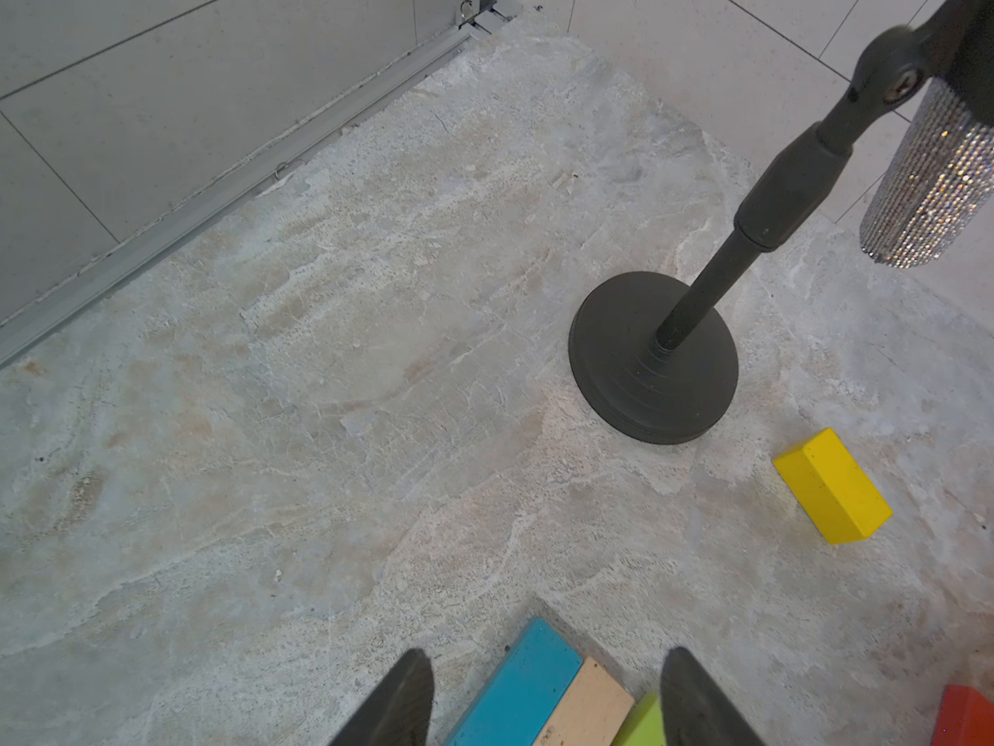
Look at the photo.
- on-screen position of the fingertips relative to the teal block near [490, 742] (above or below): above
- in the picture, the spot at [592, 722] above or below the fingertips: below
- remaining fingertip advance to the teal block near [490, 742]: 44mm
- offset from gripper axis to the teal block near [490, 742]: 25mm left and 112mm down
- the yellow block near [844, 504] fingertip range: 224mm
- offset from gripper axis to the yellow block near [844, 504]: 165mm right and 67mm down
